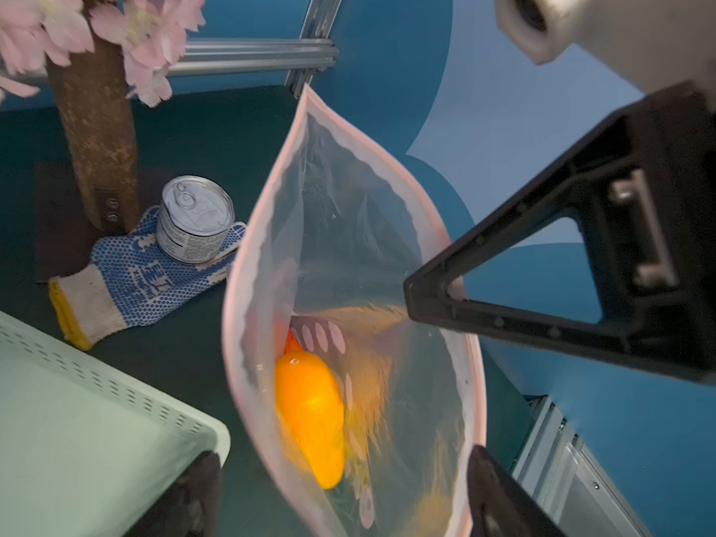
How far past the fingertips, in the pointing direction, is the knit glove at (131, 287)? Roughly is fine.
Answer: 23 cm.
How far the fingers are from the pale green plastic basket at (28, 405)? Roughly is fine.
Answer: 33 cm.
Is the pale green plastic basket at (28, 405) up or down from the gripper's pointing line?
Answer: Down.
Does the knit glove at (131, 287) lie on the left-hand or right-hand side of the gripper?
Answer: Left.
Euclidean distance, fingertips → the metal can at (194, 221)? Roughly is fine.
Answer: 31 cm.
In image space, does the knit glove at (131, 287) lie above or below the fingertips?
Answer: Above.
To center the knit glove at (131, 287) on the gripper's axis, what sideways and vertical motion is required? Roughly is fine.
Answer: Left: 22 cm and down: 8 cm.
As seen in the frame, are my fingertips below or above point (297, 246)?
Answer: Below.
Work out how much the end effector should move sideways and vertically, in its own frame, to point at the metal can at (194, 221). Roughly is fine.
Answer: Left: 15 cm and down: 3 cm.
